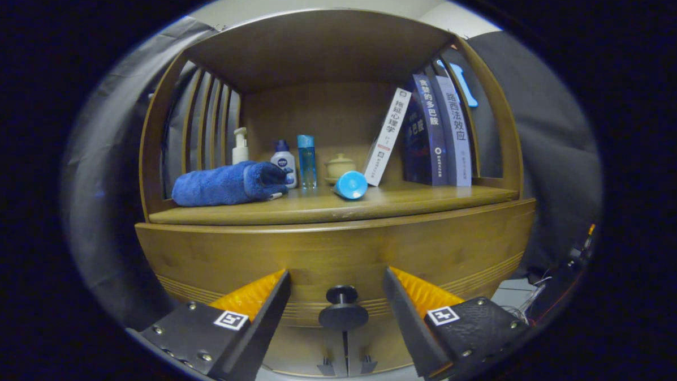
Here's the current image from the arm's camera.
(1) How far away does the drawer seen at (225, 257) sit from the point where this was shot?
[1] 13.8 centimeters
[2] 6.8 centimeters
[3] 3.4 centimeters
Solution: [1]
(2) How far away does the dark round knob seen at (342, 314) sit from the point where this was shot?
[1] 21.7 centimeters
[2] 10.6 centimeters
[3] 15.1 centimeters
[4] 7.4 centimeters
Solution: [2]
(3) How far away does the blue tube seen at (350, 185) sit from the point where this was shot?
[1] 8.9 centimeters
[2] 6.0 centimeters
[3] 13.2 centimeters
[4] 19.5 centimeters
Solution: [4]
(4) How far away does the dark cap seen at (281, 145) sit from the point where this was shot?
[1] 43.6 centimeters
[2] 25.4 centimeters
Solution: [1]
(5) How far away does the rolled blue towel seen at (225, 185) sit from the point where this was shot?
[1] 14.1 centimeters
[2] 6.4 centimeters
[3] 21.0 centimeters
[4] 9.5 centimeters
Solution: [3]
(6) How far away does point (312, 217) sit from the point where this was shot?
[1] 8.1 centimeters
[2] 4.2 centimeters
[3] 16.0 centimeters
Solution: [3]
(7) how far apart the dark round knob seen at (342, 314) and the bench seen at (423, 198)
[1] 15.1 centimeters
[2] 22.6 centimeters
[3] 33.7 centimeters
[4] 50.2 centimeters
Solution: [1]
(8) What's the camera depth reading for point (322, 124)?
[1] 136.7 centimeters
[2] 30.3 centimeters
[3] 82.7 centimeters
[4] 50.1 centimeters
Solution: [4]
